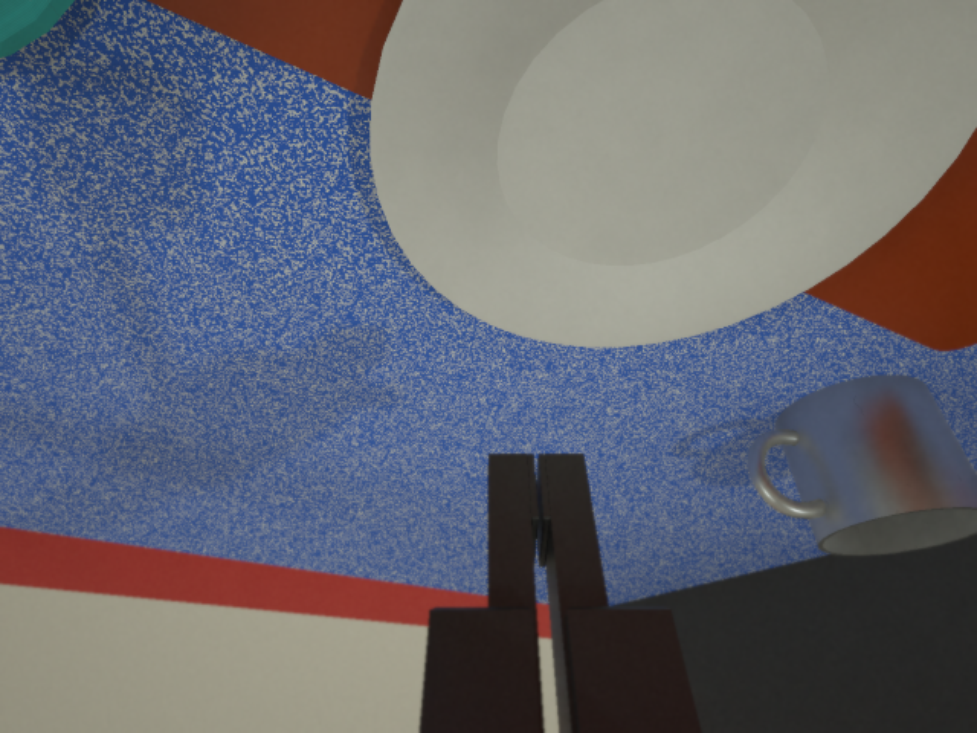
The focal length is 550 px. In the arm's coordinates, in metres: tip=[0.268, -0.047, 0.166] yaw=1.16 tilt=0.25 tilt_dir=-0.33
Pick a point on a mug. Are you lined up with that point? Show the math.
Mug: at (872, 468)
Spot straight below the gripper: (513, 198)
Error right in the picture ≈ 0.202 m
Error up in the picture ≈ -0.151 m
Picture right, in the arm's axes = (cos(yaw), sin(yaw)) = (cos(1.16), sin(1.16)) = (0.399, 0.917)
Picture up, in the arm's axes = (-sin(yaw), cos(yaw)) = (-0.917, 0.399)
Move = error right * picture right + error up * picture up = 0.202 * (0.399, 0.917) + (-0.151) * (-0.917, 0.399) = (0.219, 0.125) m
Target = tip + move = (0.268, -0.047) + (0.219, 0.125) = (0.487, 0.078) m
Length of the move = sqrt(0.219^2 + 0.125^2) = 0.252 m
Lined up (within 0.02 m)? 0.252 >= 0.02, so no
